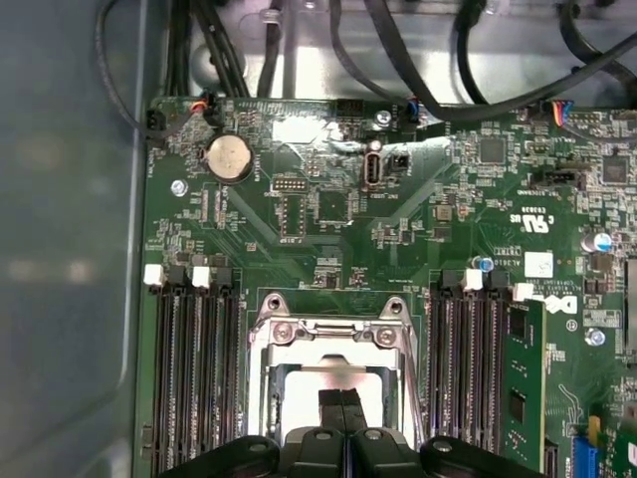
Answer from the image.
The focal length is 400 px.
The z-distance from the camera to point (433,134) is 18.5 cm.
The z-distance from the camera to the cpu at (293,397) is 17.0 cm.
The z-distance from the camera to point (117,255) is 16.8 cm.
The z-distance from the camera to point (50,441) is 12.7 cm.
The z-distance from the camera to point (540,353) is 14.9 cm.
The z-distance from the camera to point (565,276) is 18.2 cm.
